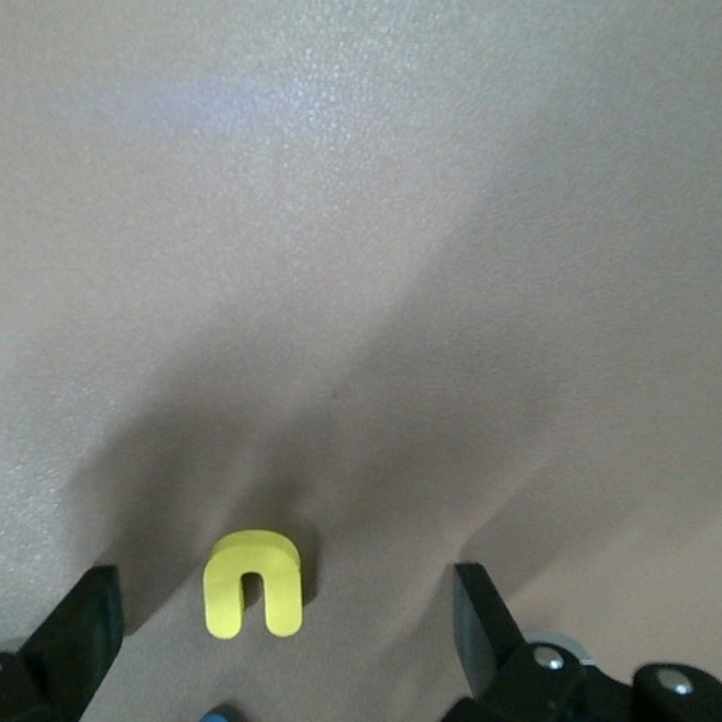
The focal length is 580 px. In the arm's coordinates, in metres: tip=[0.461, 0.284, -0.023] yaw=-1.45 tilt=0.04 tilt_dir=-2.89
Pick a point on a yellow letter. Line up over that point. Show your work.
Yellow letter: pixel (268, 555)
Where the gripper would land: (288, 575)
Error right in the image ≈ -0.004 m
Error up in the image ≈ 0.018 m
Image right, in the arm's axes = (cos(yaw), sin(yaw)) = (cos(-1.45), sin(-1.45)) = (0.121, -0.993)
Image up, in the arm's axes = (-sin(yaw), cos(yaw)) = (0.993, 0.121)
Move = error right × image right + error up × image up = -0.004 × (0.121, -0.993) + 0.018 × (0.993, 0.121) = (0.017, 0.006) m
Target = tip + move = (0.461, 0.284) + (0.017, 0.006) = (0.478, 0.290) m
Length of the move = √(0.017² + 0.006²) = 0.018 m
Lined up already (within 0.02 m)? 0.018 < 0.02, so yes
